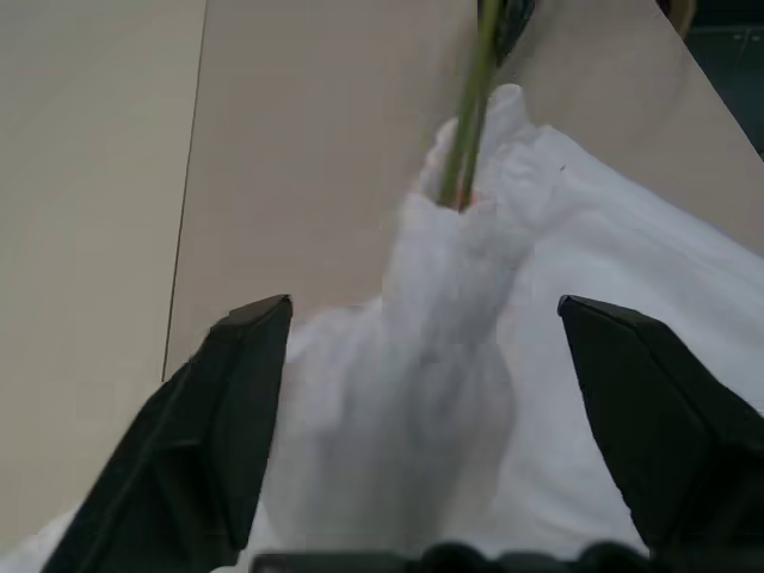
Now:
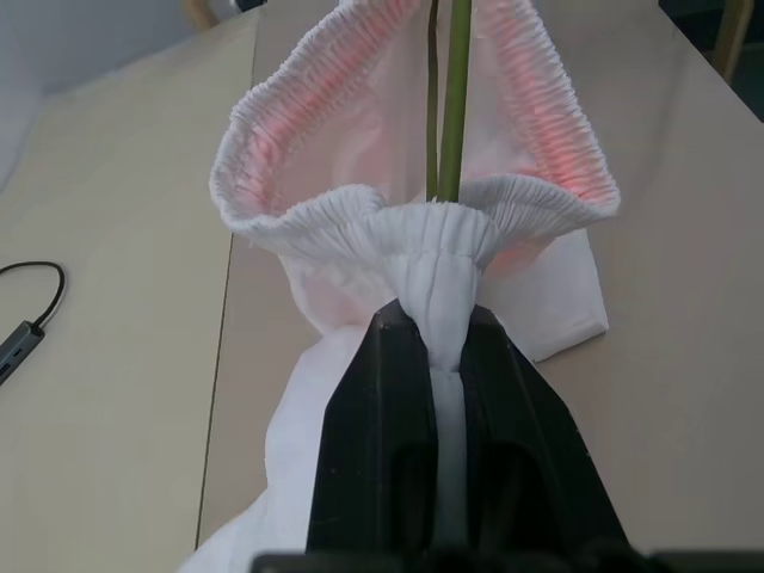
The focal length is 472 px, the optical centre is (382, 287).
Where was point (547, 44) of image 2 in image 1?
moved
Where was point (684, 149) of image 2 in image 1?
[648, 105]
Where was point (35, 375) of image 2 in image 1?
out of view
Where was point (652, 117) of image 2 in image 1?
[620, 71]
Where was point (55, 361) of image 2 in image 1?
out of view
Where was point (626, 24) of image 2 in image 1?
out of view
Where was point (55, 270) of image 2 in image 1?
out of view
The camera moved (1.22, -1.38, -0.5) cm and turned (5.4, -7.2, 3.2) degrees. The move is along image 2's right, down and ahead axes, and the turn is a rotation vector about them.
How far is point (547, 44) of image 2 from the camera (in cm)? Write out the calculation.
Match in image 1: it moved, so can't triangulate
Estimated depth ≈ 10.5 cm
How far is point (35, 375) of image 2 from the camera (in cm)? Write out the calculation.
Match in image 1: out of view, so can't triangulate
Estimated depth ≈ 41.0 cm
